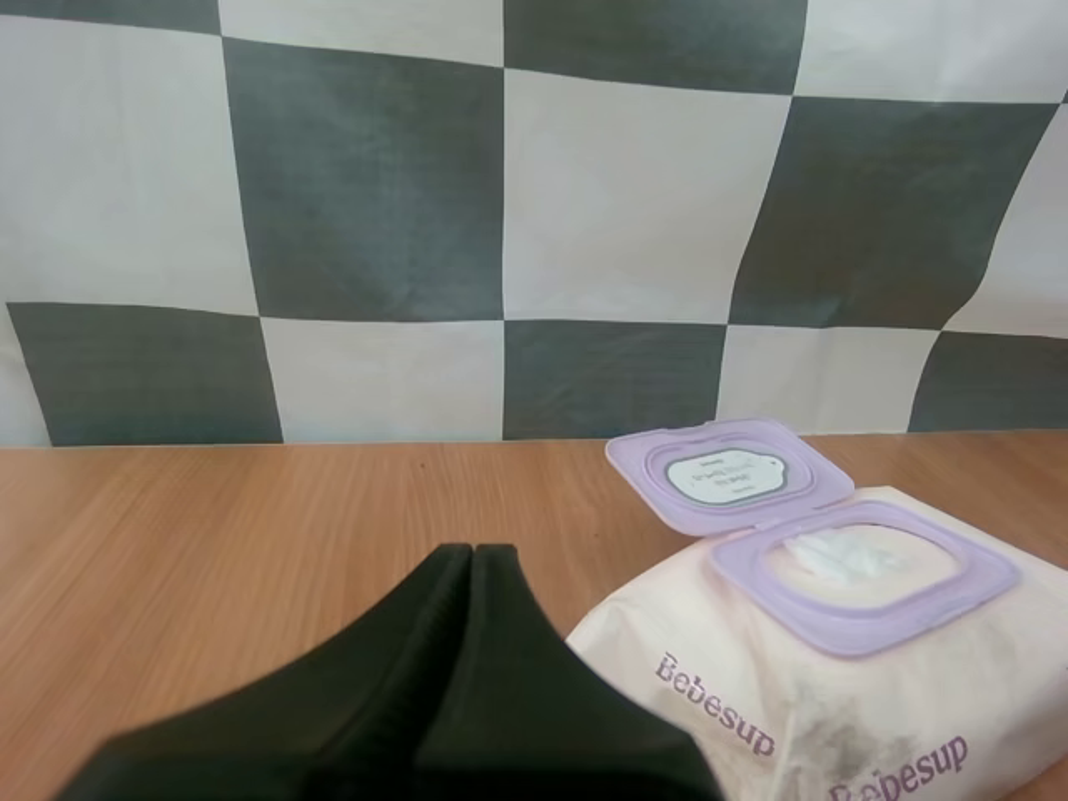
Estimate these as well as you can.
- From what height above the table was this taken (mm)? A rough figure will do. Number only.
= 237
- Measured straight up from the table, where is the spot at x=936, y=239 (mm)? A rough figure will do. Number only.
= 152
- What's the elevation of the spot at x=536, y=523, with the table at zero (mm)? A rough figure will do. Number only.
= 0
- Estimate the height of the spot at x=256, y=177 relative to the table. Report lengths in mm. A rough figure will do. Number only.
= 176
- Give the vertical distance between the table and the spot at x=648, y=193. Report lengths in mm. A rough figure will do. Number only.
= 173
